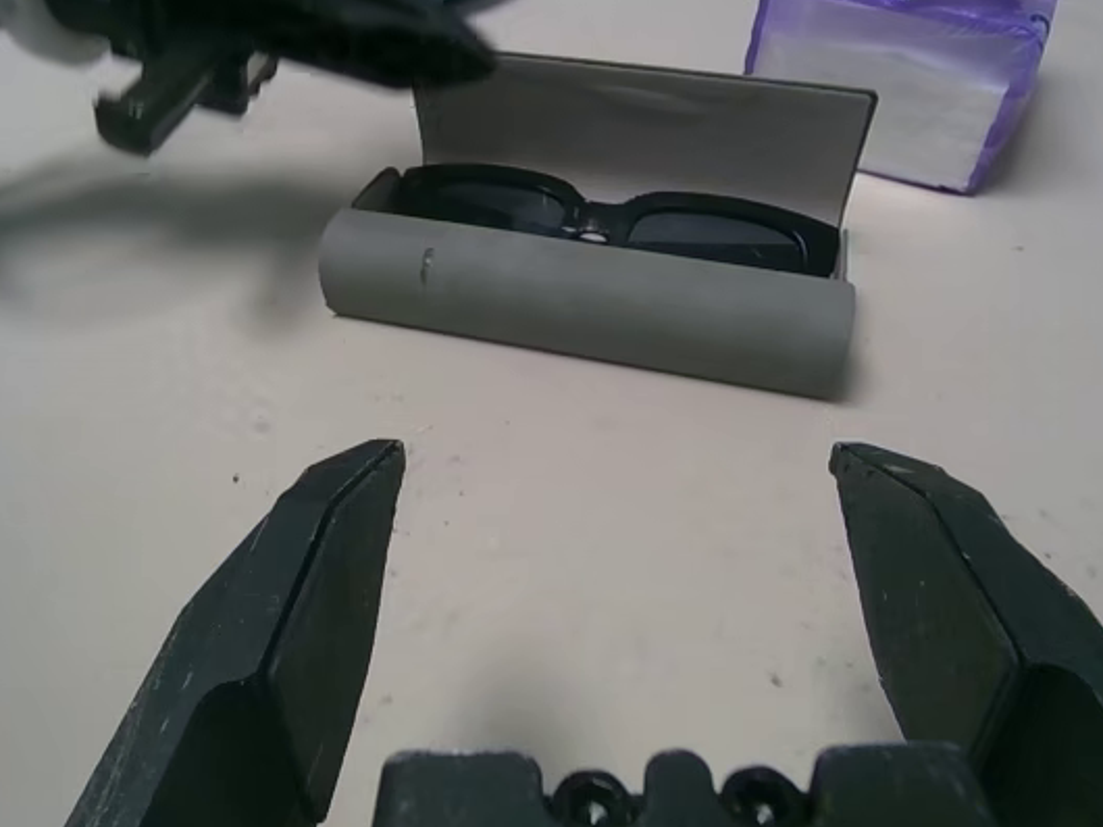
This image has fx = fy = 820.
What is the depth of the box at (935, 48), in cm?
27.9
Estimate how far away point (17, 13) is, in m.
0.213
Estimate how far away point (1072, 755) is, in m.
0.072
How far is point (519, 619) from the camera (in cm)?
17.2
